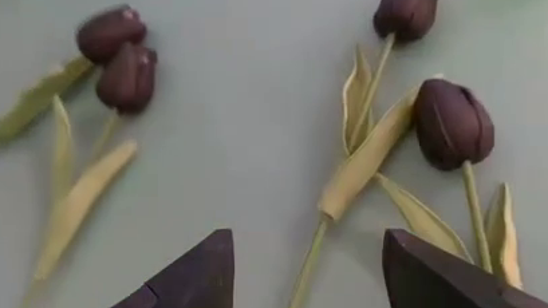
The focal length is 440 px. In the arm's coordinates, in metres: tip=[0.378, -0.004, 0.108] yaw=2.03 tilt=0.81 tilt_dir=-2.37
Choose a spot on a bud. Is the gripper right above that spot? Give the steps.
Bud: at (405, 16)
Spot straight below the gripper: (372, 298)
Error right in the image ~ 0.032 m
Error up in the image ~ 0.141 m
Image right, in the arm's axes = (cos(yaw), sin(yaw)) = (cos(2.03), sin(2.03)) = (-0.443, 0.896)
Image up, in the arm's axes = (-sin(yaw), cos(yaw)) = (-0.896, -0.443)
Move = error right * image right + error up * image up = 0.032 * (-0.443, 0.896) + 0.141 * (-0.896, -0.443) = (-0.141, -0.034) m
Goal = tip + move = (0.378, -0.004) + (-0.141, -0.034) = (0.237, -0.038) m
Distance to move = sqrt((-0.141)**2 + (-0.034)**2) = 0.145 m
Lined up (within 0.02 m)? 0.145 >= 0.02, so no
